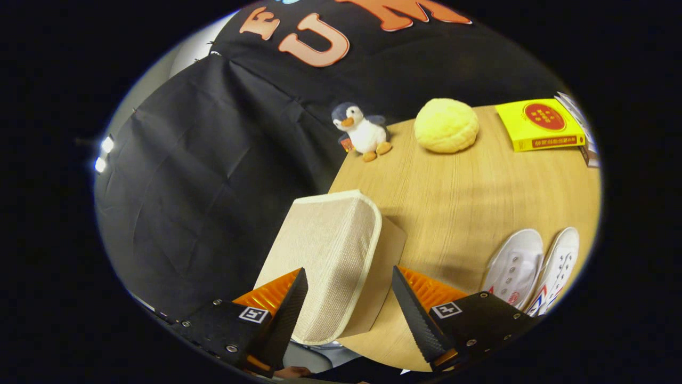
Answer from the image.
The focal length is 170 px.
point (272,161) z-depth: 0.79 metres
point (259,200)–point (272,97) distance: 0.61 metres
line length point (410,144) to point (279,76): 0.75 metres
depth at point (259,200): 0.76 metres
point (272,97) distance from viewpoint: 0.68 metres
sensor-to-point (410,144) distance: 0.50 metres
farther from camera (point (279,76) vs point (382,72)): point (279,76)
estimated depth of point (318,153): 0.92 metres
